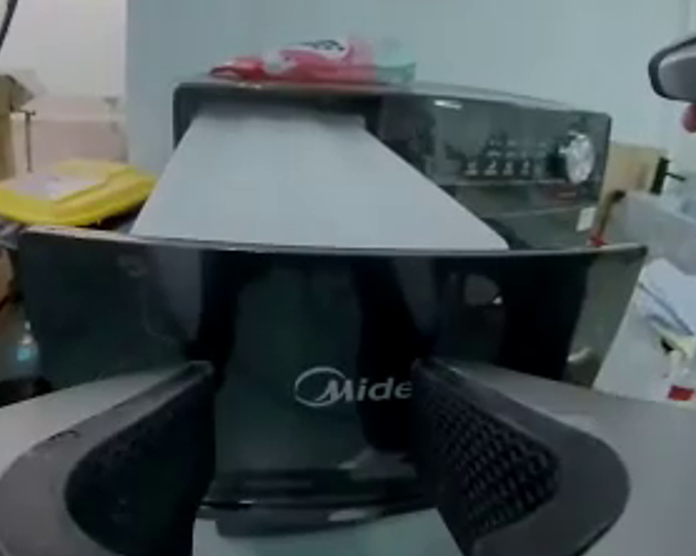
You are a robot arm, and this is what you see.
Which is further off, the surface at (161,316) or the surface at (334,21)?
[1] the surface at (334,21) [2] the surface at (161,316)
=> [1]
Ranking the surface at (501,401) and the surface at (204,457) by distance from the camera, which comes out farther?
[1] the surface at (501,401) [2] the surface at (204,457)
=> [2]
what depth is the surface at (577,159) at
[1] 44.6 cm [2] 97.9 cm [3] 30.1 cm [4] 66.1 cm
=> [1]
Where along the depth axis is the surface at (321,434), counting from the camera?
[1] 7.5 cm [2] 11.2 cm [3] 4.9 cm
=> [2]
Please report the distance between the lens and the surface at (168,304).
[1] 3.8 cm [2] 5.7 cm [3] 8.7 cm [4] 2.5 cm
=> [3]
